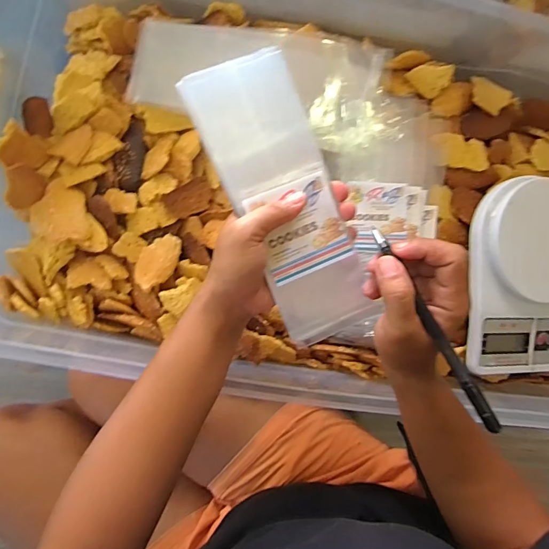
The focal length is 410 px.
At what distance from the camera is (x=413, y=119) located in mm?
457

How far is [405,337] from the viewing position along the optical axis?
0.949 feet

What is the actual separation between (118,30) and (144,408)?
428 mm

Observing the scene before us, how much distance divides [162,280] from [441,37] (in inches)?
16.62

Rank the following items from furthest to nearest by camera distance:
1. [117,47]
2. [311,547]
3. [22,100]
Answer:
[117,47]
[22,100]
[311,547]

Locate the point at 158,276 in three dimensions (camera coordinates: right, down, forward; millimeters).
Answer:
(-120, 3, 427)

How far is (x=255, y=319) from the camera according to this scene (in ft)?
1.443

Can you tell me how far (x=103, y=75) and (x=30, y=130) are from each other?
106 millimetres

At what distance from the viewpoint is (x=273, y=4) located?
0.457 metres

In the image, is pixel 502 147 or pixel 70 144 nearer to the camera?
pixel 70 144

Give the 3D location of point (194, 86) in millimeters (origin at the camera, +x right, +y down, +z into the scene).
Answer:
(-63, -147, 321)

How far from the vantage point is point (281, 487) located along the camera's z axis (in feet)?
1.444

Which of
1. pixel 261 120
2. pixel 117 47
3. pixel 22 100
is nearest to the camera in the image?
pixel 261 120

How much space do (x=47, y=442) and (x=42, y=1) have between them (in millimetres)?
502

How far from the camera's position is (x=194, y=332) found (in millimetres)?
325

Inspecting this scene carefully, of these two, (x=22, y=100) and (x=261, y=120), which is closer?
(x=261, y=120)

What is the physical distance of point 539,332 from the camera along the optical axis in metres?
0.472

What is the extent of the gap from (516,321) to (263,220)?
330 mm

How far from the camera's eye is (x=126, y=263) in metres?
0.441

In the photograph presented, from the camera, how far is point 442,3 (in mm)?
439

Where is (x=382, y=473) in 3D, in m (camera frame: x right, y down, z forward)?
(0.116, 0.215, 0.442)

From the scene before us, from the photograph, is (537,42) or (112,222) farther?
(537,42)

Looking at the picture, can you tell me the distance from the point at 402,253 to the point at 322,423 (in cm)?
27.0
